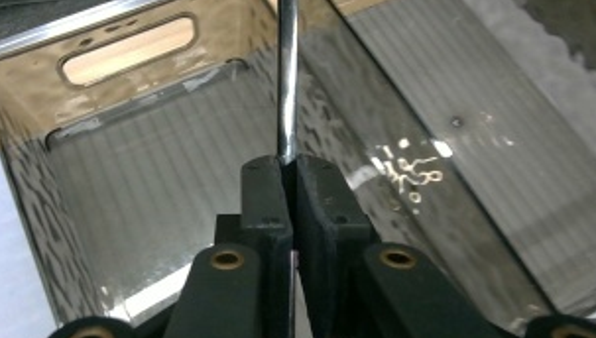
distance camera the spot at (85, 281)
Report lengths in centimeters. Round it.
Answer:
~22 centimeters
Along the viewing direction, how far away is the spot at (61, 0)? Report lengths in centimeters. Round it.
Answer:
~117 centimeters
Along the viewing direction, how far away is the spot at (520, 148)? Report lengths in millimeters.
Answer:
~308 millimeters
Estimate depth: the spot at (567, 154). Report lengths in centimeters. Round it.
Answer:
~31 centimeters
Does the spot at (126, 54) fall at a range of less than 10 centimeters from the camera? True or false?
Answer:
false
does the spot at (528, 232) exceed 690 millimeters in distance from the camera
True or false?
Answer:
false
